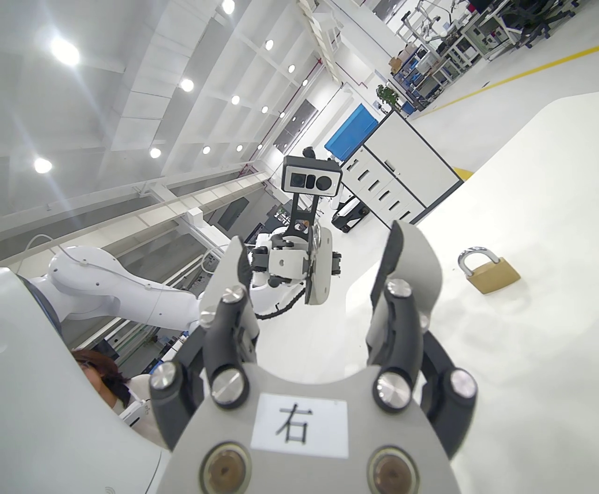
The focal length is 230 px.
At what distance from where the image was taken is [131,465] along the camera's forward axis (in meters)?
0.268

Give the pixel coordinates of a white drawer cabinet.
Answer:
(398, 163)

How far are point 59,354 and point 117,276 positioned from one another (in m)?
0.204

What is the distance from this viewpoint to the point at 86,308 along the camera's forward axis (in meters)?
0.454

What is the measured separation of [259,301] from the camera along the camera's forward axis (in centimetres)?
49.7

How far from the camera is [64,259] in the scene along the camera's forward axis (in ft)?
1.388

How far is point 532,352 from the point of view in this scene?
19.2 centimetres

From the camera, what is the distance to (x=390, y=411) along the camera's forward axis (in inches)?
2.47

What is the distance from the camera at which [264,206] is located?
7931 millimetres

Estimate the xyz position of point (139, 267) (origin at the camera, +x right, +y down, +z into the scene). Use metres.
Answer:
(-3.656, 0.730, 5.031)

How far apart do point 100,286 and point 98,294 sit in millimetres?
18

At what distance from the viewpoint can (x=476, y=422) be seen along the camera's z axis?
193 millimetres

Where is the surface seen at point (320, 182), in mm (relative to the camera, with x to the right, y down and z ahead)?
(29, -69, 291)

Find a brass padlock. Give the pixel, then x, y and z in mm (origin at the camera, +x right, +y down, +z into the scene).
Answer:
[491, 272], at (233, 45, 260)
